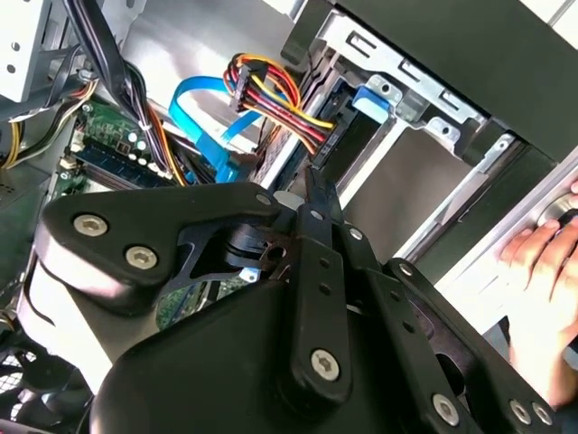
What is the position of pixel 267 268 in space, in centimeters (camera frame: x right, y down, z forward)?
(-0.7, 1.8, 11.9)

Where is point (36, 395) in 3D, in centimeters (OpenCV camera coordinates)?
(-22.0, 15.9, 30.9)

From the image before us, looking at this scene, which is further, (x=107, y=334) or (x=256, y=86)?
(x=256, y=86)

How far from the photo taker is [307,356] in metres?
0.066

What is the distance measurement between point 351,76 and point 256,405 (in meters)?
0.144

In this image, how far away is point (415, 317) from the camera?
0.091 m

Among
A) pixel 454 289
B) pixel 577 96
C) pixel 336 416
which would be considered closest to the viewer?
pixel 336 416

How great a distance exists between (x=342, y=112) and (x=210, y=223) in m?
0.099

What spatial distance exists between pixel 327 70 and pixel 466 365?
0.542 feet

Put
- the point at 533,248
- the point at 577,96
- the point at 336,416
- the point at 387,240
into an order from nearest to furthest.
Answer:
the point at 336,416
the point at 577,96
the point at 387,240
the point at 533,248

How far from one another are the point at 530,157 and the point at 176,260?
157 mm

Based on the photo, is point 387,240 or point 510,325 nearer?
point 387,240

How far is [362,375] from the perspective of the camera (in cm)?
7.7

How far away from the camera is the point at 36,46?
0.148 m

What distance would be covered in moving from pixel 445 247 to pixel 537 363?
365 mm

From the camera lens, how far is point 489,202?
0.546ft

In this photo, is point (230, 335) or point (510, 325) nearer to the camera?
point (230, 335)

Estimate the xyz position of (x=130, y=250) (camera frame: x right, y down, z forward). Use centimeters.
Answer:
(-3.2, 0.7, 7.3)

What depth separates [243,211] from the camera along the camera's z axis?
0.349ft

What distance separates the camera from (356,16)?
132 mm

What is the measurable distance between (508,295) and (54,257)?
0.457 m

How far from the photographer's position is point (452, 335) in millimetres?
103

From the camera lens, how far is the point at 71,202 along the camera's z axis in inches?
3.02
